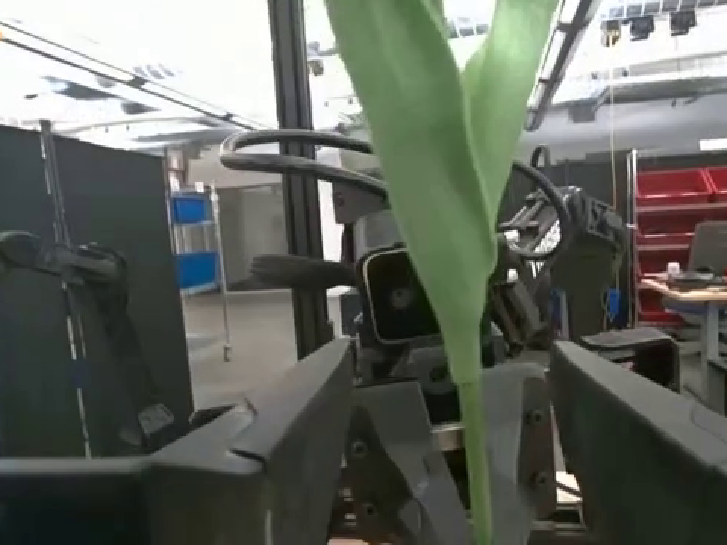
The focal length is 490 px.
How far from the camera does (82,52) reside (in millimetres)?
3861

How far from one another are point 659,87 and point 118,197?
4271mm

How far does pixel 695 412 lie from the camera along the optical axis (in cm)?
6.9

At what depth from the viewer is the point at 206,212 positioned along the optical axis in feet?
15.161

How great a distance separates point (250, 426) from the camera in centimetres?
6.7

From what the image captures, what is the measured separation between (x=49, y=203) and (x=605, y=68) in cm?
422.2

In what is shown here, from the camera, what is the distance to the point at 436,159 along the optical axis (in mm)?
113

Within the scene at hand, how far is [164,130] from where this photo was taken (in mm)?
4709

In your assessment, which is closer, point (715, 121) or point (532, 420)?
point (532, 420)

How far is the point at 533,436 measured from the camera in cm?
16.0

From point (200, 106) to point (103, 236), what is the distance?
7.829 feet

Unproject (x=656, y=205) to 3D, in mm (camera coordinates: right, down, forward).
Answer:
(2361, -544, 3736)

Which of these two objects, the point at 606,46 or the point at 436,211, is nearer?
the point at 436,211

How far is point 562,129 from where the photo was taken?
4.319 meters

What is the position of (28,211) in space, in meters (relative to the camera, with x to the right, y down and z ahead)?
(-1.390, -0.255, 2.156)

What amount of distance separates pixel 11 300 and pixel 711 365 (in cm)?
306.5

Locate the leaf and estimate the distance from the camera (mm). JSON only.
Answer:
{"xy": [427, 167], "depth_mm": 114}

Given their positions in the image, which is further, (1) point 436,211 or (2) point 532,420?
(2) point 532,420
